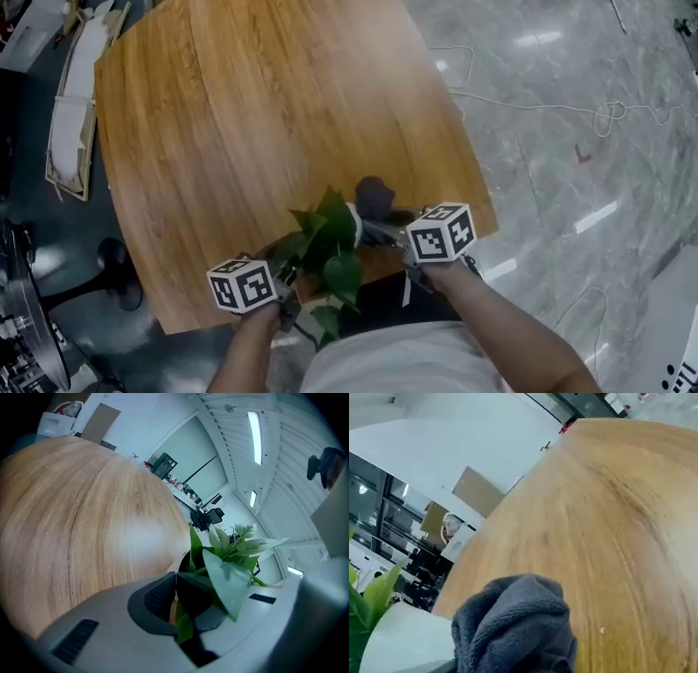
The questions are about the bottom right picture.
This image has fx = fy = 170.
1. Which is closer: pixel (574, 629), pixel (439, 524)?
Pixel (574, 629).
2. Let me know the depth of pixel (448, 509). [feet] A rough figure will do.
12 ft.
3. depth from camera for pixel (408, 506)
[feet] A rough figure will do.
13 ft.
4. From this vantage point, how far off is pixel (425, 550)? [feet] A rough figure will do.
14 ft.
